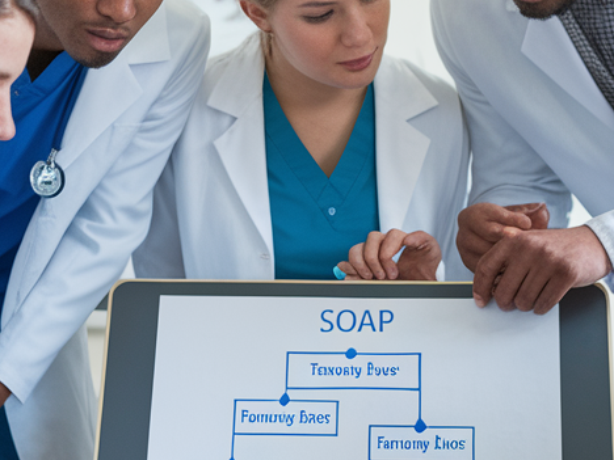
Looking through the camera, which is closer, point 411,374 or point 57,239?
point 411,374

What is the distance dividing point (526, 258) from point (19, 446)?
2.87 feet

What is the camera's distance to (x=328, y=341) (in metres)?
1.55

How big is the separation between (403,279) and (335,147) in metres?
0.41

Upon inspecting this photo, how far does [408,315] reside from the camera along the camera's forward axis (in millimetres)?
1552

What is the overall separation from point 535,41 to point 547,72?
0.06m

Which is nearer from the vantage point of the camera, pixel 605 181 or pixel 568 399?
pixel 568 399

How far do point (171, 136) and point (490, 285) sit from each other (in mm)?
724

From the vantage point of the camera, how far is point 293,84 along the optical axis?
2071mm

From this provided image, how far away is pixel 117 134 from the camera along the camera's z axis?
1.97m

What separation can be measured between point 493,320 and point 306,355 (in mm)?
248

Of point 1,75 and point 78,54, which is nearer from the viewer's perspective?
point 1,75

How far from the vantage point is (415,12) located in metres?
3.10

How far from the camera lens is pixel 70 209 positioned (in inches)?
75.3

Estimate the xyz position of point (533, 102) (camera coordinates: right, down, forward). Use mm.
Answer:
(380, -214, 1979)

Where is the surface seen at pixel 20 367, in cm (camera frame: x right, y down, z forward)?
(-43, 21, 178)

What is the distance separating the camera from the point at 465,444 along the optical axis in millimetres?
1470

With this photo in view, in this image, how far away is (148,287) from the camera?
5.31 feet

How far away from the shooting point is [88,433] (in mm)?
1990

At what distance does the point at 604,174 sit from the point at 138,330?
847 mm

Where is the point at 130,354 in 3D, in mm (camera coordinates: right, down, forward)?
(-232, 164, 1563)
